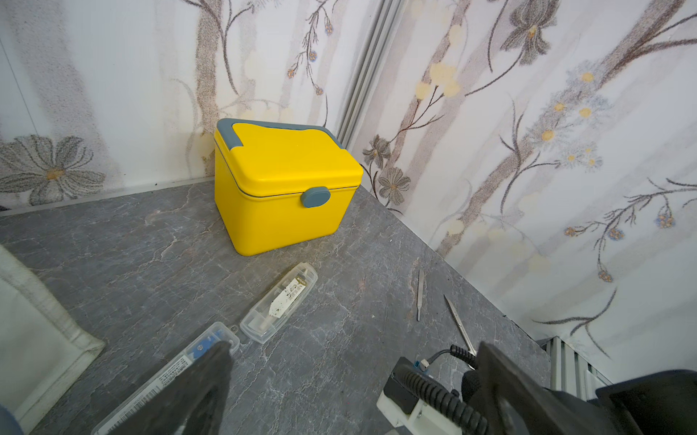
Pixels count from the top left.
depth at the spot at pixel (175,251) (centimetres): 35
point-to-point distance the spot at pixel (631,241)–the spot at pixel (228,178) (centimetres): 69
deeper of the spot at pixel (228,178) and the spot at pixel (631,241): spot at pixel (631,241)
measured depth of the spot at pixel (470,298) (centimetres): 53
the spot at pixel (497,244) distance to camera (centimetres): 58
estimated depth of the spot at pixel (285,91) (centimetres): 54
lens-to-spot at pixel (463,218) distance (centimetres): 61
